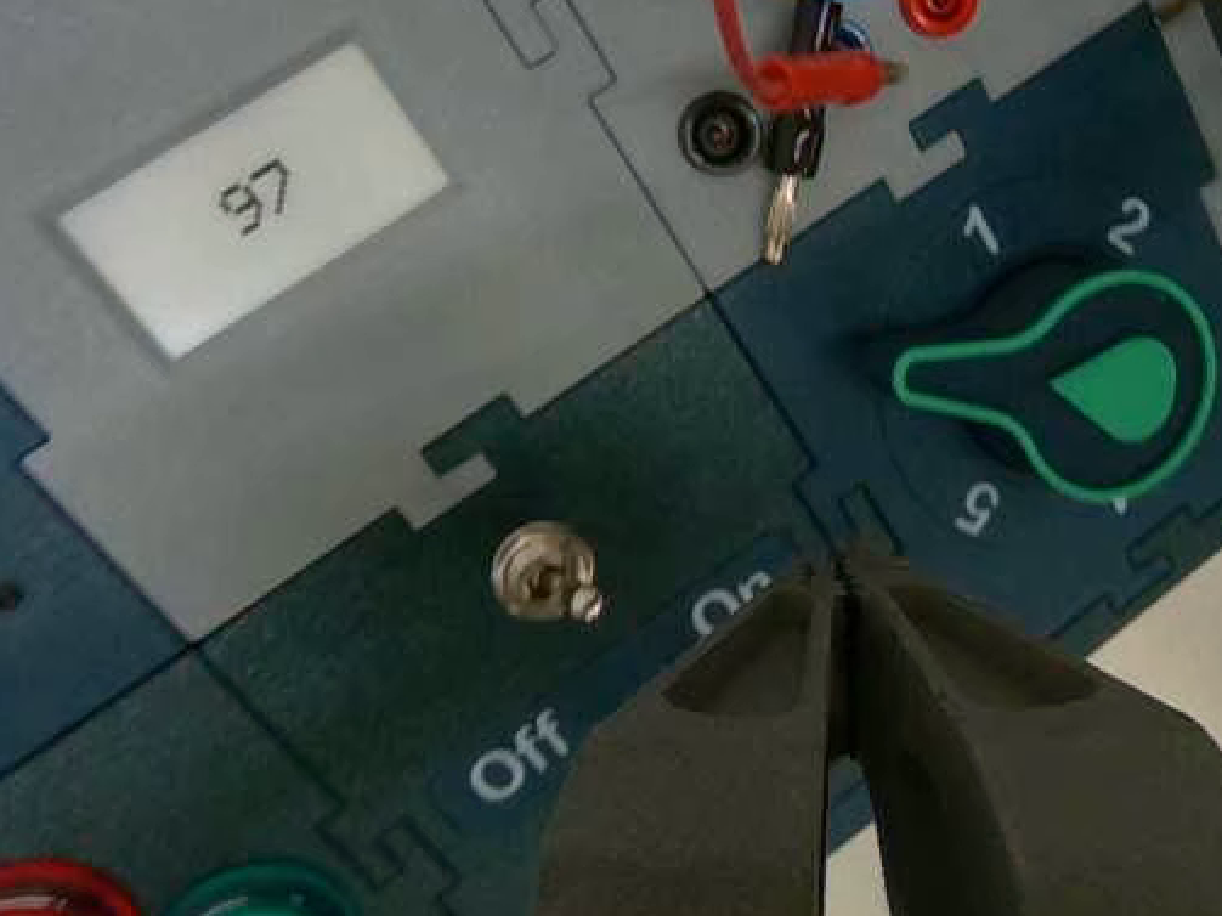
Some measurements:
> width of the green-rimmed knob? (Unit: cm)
Side to side, the width of the green-rimmed knob is about 4.9 centimetres.
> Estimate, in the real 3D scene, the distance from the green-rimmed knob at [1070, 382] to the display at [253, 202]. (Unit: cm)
The segment joining the green-rimmed knob and the display has a length of 13.5 centimetres.
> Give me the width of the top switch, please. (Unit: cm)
The span of the top switch from edge to edge is 1.8 centimetres.
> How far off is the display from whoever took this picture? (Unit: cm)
The display appears at a camera distance of 15.7 centimetres.
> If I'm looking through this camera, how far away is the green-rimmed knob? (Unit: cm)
From the lens, the green-rimmed knob is about 18.4 centimetres away.
